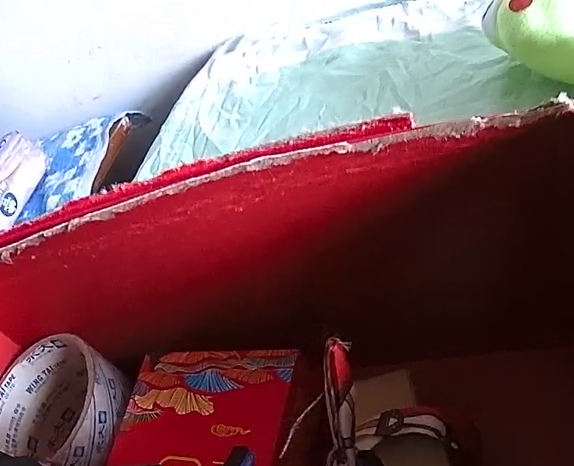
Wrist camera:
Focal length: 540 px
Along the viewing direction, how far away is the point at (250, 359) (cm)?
22.7

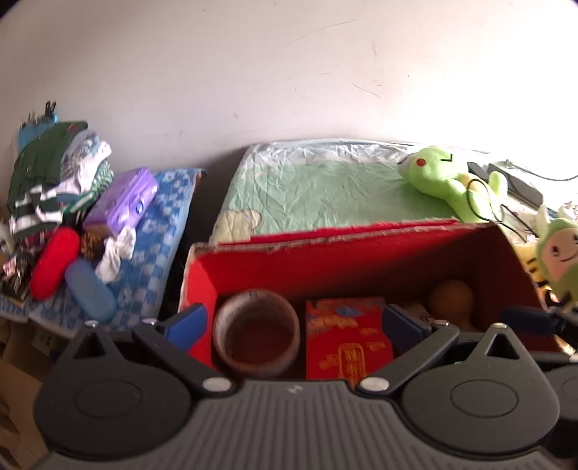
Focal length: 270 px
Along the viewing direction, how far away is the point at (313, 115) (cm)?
54.3

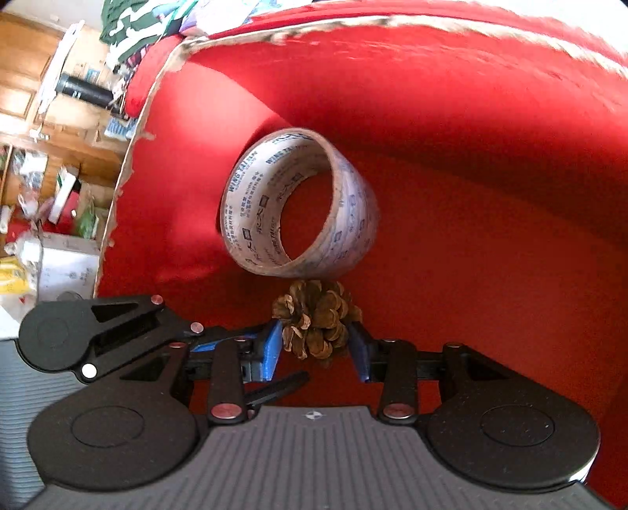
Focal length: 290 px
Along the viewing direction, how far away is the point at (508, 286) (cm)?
13.8

